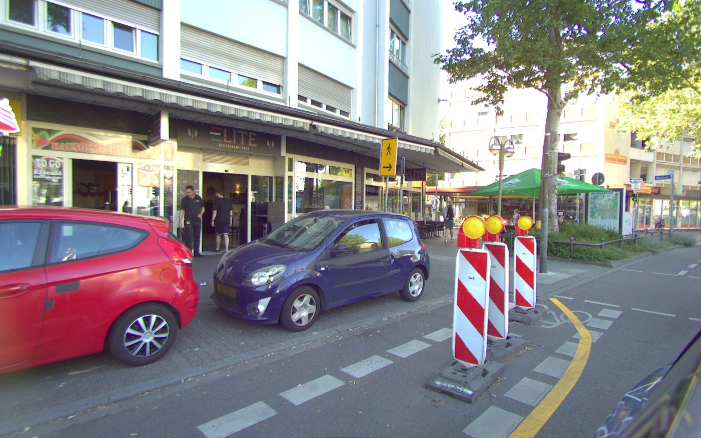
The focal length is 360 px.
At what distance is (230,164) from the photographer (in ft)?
35.1

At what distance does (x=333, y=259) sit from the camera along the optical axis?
4885mm

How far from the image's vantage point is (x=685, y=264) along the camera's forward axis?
1020 cm

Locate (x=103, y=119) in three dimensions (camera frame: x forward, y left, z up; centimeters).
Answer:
(801, 537, 204)

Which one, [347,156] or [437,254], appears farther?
[347,156]

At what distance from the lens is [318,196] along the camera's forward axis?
66.7ft

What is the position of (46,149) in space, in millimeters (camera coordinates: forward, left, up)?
(7380, 6092, 1277)

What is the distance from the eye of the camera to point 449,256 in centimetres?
1111

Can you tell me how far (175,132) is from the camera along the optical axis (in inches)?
354

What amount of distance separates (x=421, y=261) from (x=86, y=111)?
7.60 m

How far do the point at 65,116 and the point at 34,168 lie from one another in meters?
1.19

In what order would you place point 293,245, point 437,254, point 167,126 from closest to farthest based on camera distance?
point 293,245
point 167,126
point 437,254

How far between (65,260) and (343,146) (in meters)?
10.8

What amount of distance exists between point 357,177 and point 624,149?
28539 millimetres

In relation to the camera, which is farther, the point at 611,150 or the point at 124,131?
the point at 611,150

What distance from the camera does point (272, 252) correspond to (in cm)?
466

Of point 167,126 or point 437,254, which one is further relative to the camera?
point 437,254

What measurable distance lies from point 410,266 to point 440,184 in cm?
2877

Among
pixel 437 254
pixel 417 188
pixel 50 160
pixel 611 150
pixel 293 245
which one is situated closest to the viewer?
pixel 293 245

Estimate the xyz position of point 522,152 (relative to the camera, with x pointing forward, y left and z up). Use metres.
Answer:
(31.98, -15.58, 5.29)

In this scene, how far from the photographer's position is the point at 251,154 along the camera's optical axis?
11.1 metres

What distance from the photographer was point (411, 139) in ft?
38.7

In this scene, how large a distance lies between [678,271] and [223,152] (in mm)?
12503
